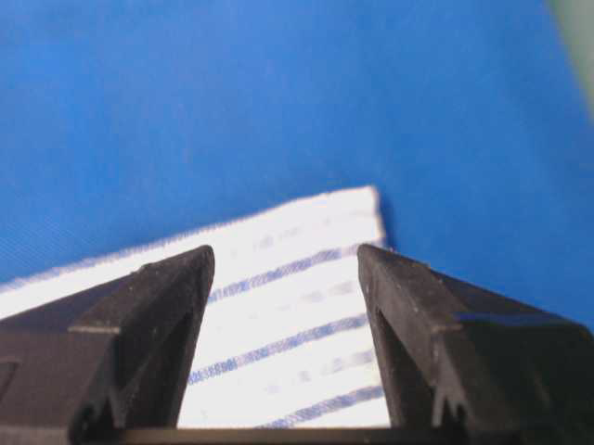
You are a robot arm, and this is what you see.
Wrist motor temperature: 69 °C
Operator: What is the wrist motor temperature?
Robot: 69 °C
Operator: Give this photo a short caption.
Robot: Gripper over a striped cloth on blue
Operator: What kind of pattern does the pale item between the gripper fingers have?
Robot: Parallel stripes
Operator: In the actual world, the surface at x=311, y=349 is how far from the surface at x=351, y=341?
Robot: 0.6 inches
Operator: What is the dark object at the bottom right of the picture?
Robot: A gripper finger
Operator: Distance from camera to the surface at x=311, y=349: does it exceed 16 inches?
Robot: no
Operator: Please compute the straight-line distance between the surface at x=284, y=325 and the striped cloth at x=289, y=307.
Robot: 0.3 inches
